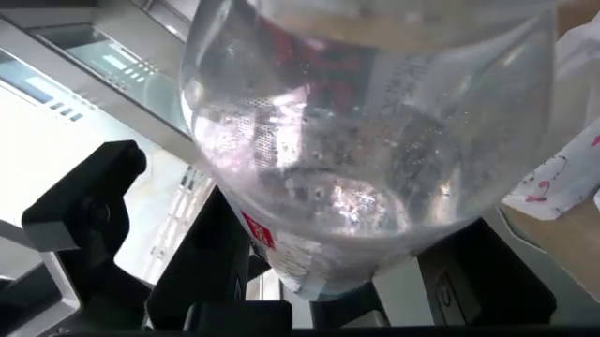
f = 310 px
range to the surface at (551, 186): 43.2 cm
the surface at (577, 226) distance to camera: 44.5 cm
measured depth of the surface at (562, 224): 46.2 cm
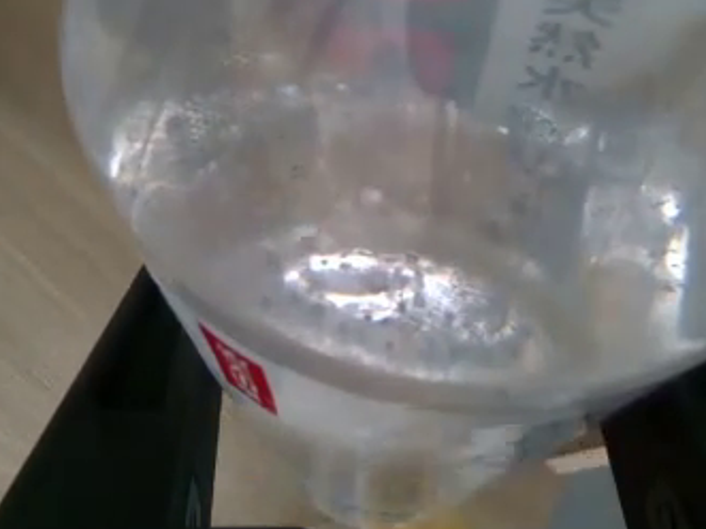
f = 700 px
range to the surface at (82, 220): 38.0 cm
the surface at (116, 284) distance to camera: 37.6 cm
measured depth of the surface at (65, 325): 35.4 cm
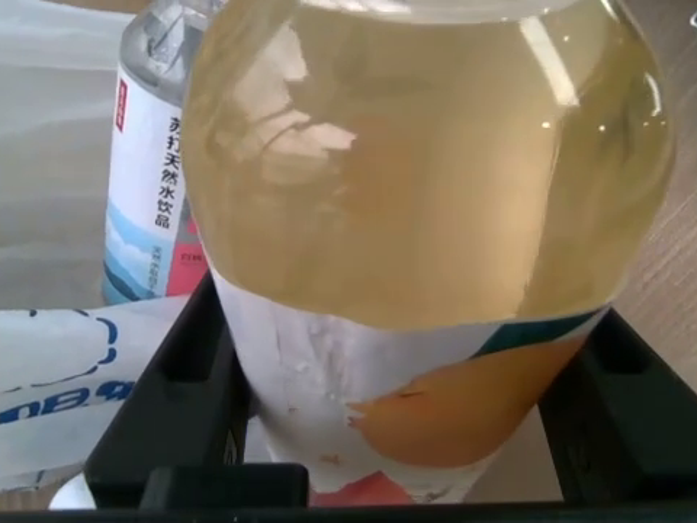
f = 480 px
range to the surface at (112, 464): 6.8 cm
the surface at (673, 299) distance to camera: 31.6 cm
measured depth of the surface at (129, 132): 14.5 cm
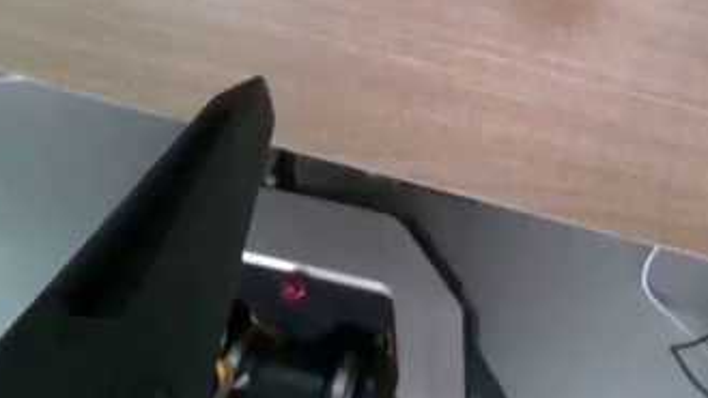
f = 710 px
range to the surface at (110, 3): 42.4 cm
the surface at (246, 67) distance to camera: 40.3 cm
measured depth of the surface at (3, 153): 122.5 cm
